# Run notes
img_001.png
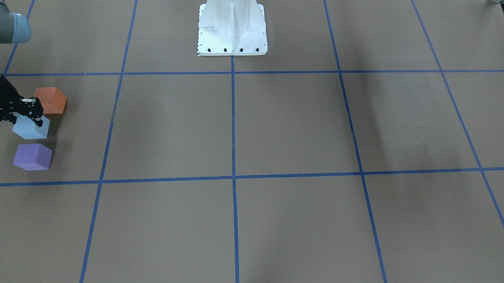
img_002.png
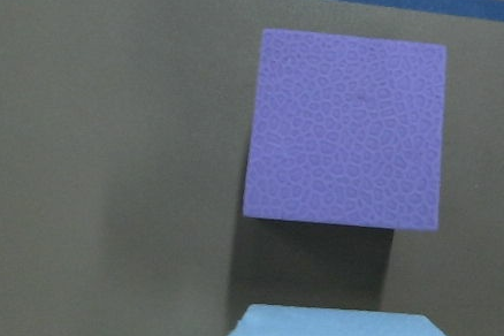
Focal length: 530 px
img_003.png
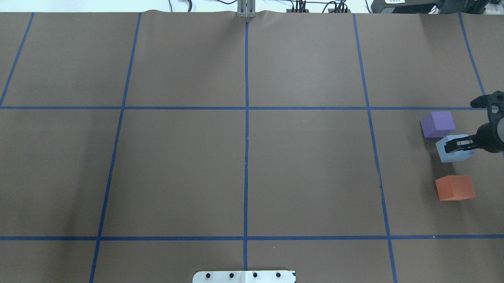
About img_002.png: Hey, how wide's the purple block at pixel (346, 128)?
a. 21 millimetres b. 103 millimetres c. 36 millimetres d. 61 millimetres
d.
